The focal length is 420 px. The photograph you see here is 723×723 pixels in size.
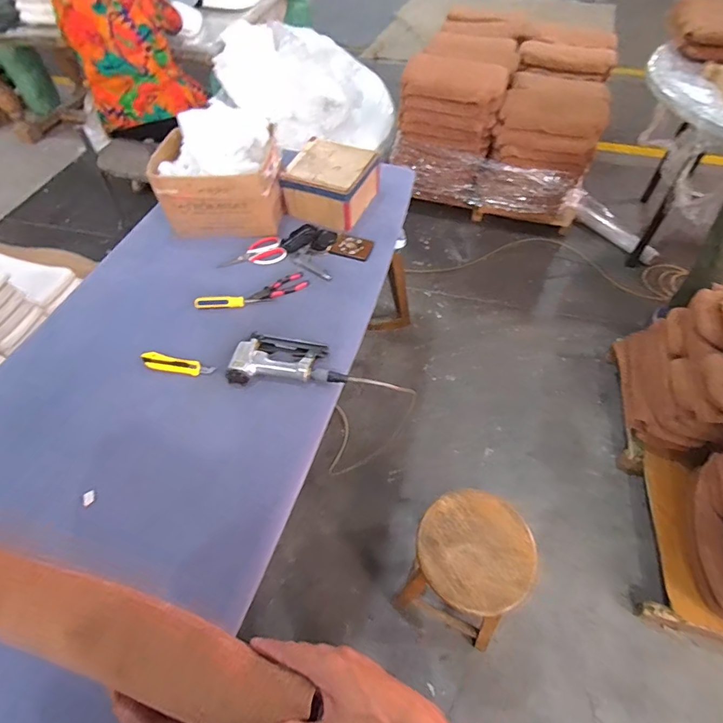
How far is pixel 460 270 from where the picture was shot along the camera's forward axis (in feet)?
7.256

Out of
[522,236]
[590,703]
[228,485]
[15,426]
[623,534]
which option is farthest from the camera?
[522,236]

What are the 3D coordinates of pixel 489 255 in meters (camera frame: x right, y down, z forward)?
(0.695, -0.577, 2.280)

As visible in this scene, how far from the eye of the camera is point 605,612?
127.5cm

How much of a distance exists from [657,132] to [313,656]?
2440 millimetres

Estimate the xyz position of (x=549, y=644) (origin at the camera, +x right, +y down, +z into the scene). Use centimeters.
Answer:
(55.4, 83.6, 123.8)

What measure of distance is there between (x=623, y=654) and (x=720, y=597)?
0.307 metres

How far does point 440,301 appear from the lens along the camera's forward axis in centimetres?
207.6

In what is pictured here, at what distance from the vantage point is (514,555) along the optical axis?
3.231 feet

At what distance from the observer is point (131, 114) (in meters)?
2.068

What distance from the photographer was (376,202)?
1.296 metres

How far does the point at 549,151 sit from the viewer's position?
1934 millimetres

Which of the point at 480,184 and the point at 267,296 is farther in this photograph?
the point at 480,184

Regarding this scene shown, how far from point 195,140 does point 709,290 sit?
160.5 centimetres

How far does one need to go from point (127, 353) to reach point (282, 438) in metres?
0.440

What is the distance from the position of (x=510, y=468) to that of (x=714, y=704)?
0.793m

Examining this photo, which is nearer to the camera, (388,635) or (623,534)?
(388,635)

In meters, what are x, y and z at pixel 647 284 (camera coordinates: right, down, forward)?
(1.434, -0.387, 2.106)

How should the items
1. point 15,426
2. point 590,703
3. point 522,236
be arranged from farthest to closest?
point 522,236 → point 590,703 → point 15,426

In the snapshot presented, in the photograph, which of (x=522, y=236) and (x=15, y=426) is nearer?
(x=15, y=426)

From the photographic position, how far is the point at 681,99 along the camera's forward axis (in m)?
1.551

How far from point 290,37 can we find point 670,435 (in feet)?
8.266

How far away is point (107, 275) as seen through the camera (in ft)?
3.740
